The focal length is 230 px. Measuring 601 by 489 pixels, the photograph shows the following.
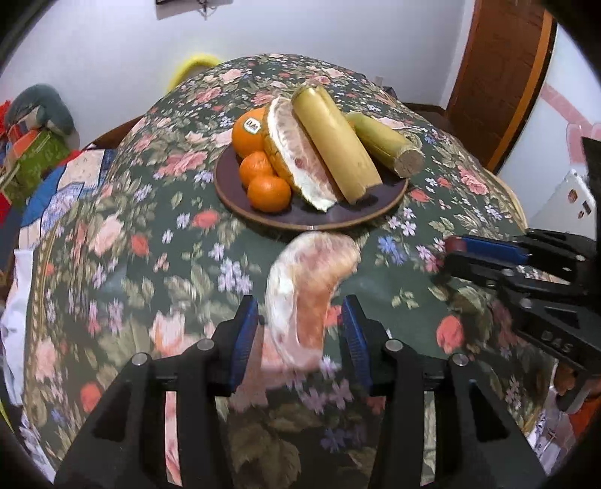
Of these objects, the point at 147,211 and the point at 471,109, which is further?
the point at 471,109

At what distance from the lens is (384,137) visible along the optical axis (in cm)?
19.0

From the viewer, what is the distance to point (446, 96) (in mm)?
1565

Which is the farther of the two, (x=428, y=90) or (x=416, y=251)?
(x=428, y=90)

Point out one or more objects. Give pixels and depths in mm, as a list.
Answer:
- plate (391, 196): 187 mm

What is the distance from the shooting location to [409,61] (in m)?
1.259

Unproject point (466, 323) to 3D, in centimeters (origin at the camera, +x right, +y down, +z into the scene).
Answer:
(12.2, 6.0, 13.2)

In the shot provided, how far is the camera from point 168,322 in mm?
129

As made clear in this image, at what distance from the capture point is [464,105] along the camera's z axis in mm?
1424

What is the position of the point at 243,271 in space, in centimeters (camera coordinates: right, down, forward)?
(-4.1, 2.0, 16.0)

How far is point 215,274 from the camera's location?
0.512 ft

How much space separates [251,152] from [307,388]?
0.649 ft

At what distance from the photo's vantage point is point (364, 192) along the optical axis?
0.166 m

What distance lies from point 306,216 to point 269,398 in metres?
0.133

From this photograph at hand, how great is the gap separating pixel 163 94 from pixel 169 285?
4.576ft

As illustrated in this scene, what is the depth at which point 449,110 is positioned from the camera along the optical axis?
1.622m

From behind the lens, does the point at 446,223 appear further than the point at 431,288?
Yes

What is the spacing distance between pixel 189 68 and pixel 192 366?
4.723 feet
